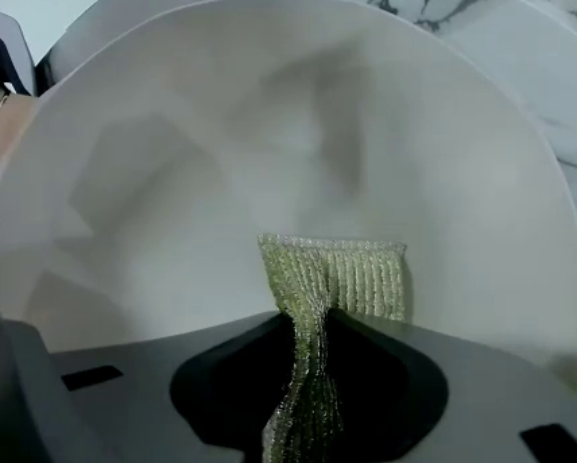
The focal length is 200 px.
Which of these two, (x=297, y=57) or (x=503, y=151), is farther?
(x=297, y=57)

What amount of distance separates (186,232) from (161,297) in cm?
5.3

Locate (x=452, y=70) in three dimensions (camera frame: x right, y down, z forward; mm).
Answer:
(79, -79, 63)

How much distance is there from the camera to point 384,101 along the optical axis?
0.312 ft

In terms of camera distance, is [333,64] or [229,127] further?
[229,127]

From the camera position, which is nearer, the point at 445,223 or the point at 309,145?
the point at 445,223

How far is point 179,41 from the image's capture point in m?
0.090

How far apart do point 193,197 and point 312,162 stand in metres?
0.091

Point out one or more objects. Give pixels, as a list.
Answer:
- green mesh scrubber (330, 289)

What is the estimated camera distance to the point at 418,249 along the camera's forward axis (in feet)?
0.325

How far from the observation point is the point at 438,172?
3.39 inches

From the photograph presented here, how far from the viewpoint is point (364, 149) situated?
0.118 meters

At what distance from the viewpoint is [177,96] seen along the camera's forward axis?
11.4cm

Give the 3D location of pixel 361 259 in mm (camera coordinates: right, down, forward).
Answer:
(41, 17, 110)

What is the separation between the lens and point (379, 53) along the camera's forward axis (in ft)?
0.267

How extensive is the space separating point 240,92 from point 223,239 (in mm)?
105

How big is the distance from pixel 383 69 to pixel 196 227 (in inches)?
6.39

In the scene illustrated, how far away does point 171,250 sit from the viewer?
0.149m
